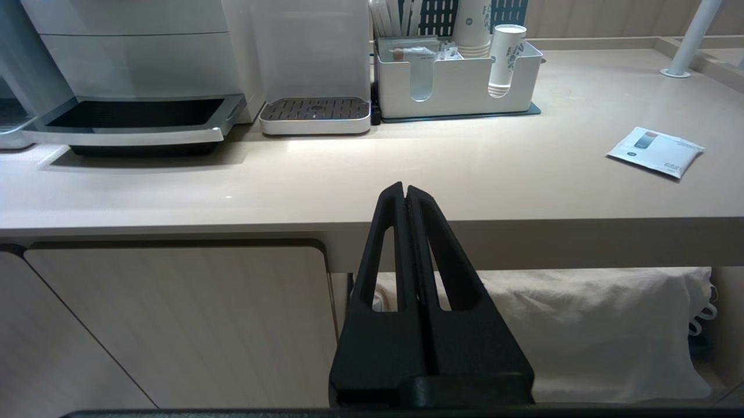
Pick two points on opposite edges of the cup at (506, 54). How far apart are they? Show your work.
Physical size ~ 10.2 cm
Edge pixels: (502, 87), (510, 24)
Size in the image = sqrt((510 - 502)**2 + (87 - 24)**2) = 64 px
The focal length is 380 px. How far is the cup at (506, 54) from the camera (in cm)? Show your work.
Distance = focal length * physical size / size in the image = 380 * 10.2 / 64 = 60.6 cm
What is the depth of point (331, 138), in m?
0.639
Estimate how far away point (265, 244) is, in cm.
48.8
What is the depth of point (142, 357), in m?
0.671
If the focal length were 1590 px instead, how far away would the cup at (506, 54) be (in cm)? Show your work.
Distance = focal length * physical size / size in the image = 1590 * 10.2 / 64 = 253.4 cm
